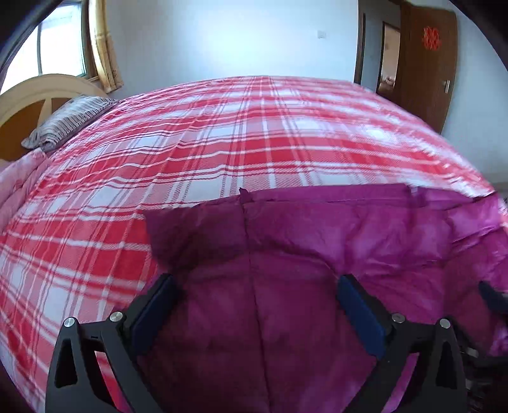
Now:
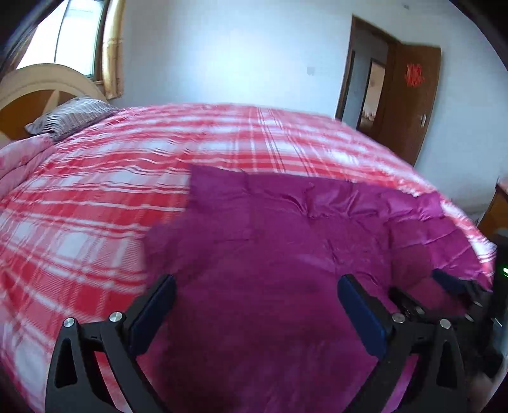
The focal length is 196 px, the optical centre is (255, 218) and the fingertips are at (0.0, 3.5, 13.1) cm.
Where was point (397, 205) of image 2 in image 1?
[462, 224]
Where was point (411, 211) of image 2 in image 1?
[480, 233]
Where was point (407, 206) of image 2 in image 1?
[473, 225]
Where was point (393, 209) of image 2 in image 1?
[459, 232]
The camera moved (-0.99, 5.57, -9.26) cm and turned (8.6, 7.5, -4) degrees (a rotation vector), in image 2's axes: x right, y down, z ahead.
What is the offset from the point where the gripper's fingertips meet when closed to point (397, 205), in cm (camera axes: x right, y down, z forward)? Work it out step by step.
In image 1: (462, 224)
Lens distortion: too large to triangulate
Depth ≈ 21.3 cm
Right of the camera ≈ 19.0 cm
Down from the camera ≈ -1.8 cm
Offset = (right, down, depth) − fingertips = (19.0, -1.8, 21.3) − (0.0, 3.5, 13.1) = (19.0, -5.3, 8.2) cm
Would closing now pinch that exact spot? no
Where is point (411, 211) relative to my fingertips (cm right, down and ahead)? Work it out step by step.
In image 1: (480, 233)
Lens distortion: too large to triangulate
Depth ≈ 21.2 cm
Right of the camera ≈ 22.1 cm
Down from the camera ≈ -0.9 cm
Offset = (right, down, depth) − fingertips = (22.1, -0.9, 21.2) − (0.0, 3.5, 13.1) = (22.1, -4.4, 8.1) cm
Would closing now pinch that exact spot? no
